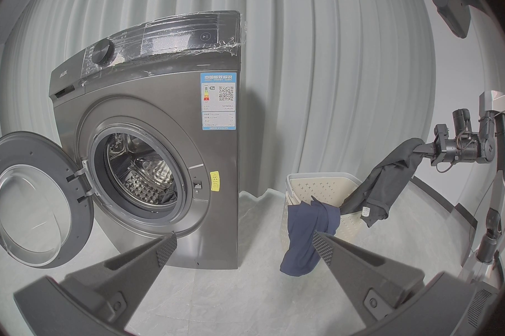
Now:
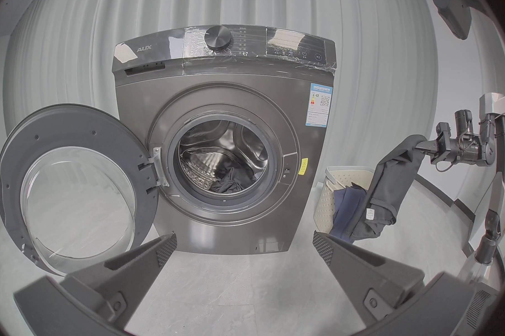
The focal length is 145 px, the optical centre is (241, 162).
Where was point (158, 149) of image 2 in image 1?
[85, 162]
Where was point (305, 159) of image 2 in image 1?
[215, 172]
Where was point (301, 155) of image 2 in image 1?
[208, 168]
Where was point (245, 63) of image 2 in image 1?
[125, 69]
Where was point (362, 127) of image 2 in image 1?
[344, 125]
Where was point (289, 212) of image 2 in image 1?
[218, 231]
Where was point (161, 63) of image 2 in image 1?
[72, 85]
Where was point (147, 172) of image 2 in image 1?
[75, 184]
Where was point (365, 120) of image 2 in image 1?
[348, 117]
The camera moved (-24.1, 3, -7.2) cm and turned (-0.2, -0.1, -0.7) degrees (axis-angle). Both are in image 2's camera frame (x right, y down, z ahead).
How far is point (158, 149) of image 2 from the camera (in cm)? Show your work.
In image 1: (85, 162)
Lens distortion: too large to triangulate
Estimated depth ≈ 37.8 cm
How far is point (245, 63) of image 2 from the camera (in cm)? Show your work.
In image 1: (125, 69)
Lens distortion: too large to triangulate
Estimated depth ≈ 28.2 cm
